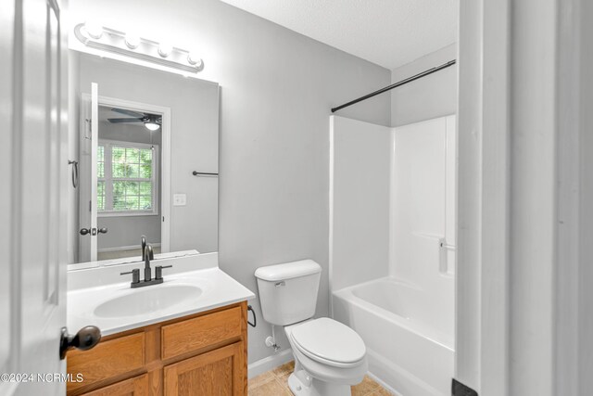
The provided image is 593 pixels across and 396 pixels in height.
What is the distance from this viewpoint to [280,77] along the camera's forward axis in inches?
82.3

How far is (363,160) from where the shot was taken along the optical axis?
2.53m

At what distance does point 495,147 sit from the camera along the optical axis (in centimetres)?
35

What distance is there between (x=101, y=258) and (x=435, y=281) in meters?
2.40

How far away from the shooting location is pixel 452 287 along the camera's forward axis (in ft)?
7.41

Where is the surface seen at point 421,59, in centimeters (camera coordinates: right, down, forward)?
(113, -125, 256)

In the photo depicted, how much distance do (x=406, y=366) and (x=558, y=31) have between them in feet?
6.51

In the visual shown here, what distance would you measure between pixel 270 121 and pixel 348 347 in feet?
5.06

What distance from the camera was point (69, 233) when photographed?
1411 mm

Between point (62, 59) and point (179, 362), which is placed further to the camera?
point (179, 362)

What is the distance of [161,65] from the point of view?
165 cm

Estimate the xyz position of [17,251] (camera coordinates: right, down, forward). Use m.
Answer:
(-0.42, 0.08, 0.42)

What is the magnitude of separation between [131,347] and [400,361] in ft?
5.15

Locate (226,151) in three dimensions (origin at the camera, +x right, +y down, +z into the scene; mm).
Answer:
(-461, -305, 1871)

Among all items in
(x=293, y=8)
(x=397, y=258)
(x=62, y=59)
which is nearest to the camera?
(x=62, y=59)

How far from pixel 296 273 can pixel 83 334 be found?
1415 millimetres

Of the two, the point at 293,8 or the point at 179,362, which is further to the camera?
the point at 293,8

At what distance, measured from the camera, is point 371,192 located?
2.58 m

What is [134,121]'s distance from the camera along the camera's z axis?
5.22 feet

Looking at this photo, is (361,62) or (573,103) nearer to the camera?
(573,103)

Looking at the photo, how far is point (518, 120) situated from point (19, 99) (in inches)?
27.4

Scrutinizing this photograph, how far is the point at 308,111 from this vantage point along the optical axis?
7.34ft

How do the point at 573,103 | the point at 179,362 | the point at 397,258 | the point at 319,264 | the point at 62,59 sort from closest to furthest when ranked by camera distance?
the point at 573,103 < the point at 62,59 < the point at 179,362 < the point at 319,264 < the point at 397,258
